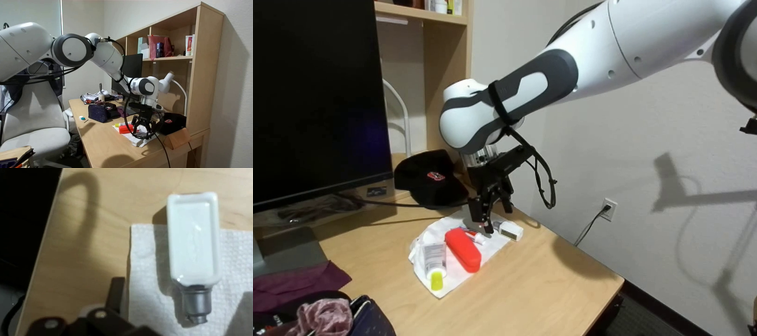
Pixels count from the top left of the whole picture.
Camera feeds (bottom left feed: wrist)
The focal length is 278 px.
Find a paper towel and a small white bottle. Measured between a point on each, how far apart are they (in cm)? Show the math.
Paper towel: pixel (251, 264), depth ≈ 18.5 cm
Small white bottle: pixel (194, 241), depth ≈ 16.7 cm
Offset in the image plane ≈ 4.3 cm
Depth offset = 18.5 - 16.7 = 1.8 cm
Total distance = sqrt(offset in the image plane^2 + depth offset^2) = sqrt(4.3^2 + 1.8^2) = 4.7 cm
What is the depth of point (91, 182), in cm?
19.4
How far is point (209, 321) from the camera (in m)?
0.187
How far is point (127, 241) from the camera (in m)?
0.192
